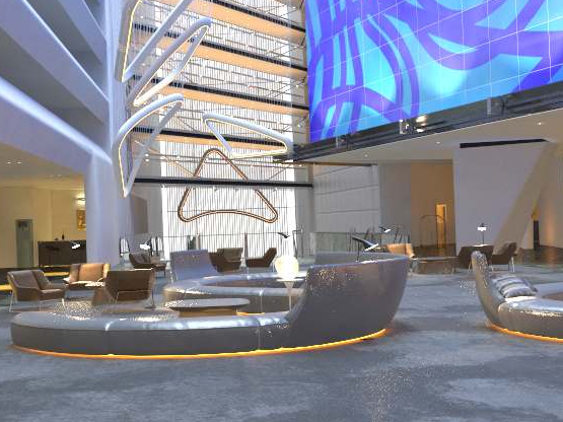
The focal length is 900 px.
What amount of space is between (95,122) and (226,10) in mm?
17275

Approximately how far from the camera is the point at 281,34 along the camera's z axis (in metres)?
60.5

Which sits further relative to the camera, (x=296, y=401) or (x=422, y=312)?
(x=422, y=312)

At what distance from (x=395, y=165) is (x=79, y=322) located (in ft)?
121

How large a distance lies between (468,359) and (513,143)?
2447 cm

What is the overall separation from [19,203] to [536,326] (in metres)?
30.5

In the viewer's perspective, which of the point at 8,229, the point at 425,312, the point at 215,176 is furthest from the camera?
the point at 215,176

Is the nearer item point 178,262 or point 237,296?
point 237,296

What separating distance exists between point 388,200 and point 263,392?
38.6 m

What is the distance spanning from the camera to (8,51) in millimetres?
25320

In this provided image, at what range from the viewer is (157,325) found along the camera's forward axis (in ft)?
33.4

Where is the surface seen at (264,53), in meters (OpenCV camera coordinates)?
(-1.09, -9.71, 55.49)

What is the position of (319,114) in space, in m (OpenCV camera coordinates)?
(1.64, -4.32, 40.39)

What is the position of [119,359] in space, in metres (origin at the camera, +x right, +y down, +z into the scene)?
(-1.86, 1.70, 10.18)

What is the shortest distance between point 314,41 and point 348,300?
31.0 metres

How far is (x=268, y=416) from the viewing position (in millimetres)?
6996

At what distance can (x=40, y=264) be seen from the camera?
3779 centimetres

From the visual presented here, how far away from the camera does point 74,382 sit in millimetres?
8700

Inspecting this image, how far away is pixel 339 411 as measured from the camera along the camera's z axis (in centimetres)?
713

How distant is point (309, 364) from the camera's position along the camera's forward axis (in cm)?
948

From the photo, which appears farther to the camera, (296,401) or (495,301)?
(495,301)

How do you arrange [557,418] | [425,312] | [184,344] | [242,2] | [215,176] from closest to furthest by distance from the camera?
[557,418]
[184,344]
[425,312]
[215,176]
[242,2]

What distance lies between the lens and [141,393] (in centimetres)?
809
